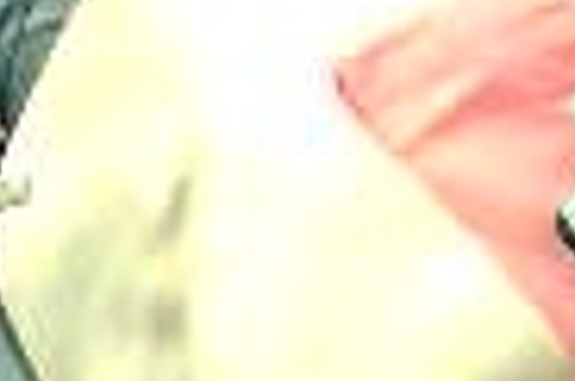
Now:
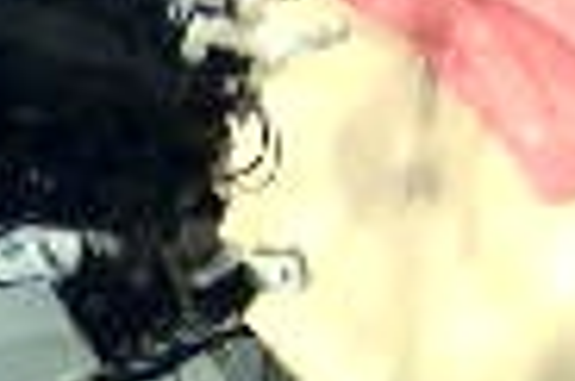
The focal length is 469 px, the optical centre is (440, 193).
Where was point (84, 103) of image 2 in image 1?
moved
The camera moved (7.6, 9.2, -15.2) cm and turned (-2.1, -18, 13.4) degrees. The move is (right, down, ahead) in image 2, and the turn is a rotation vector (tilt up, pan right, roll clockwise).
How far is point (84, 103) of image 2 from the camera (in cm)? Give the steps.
Same point in image 1: it moved, so can't triangulate
Depth by eye ≈ 15.4 cm
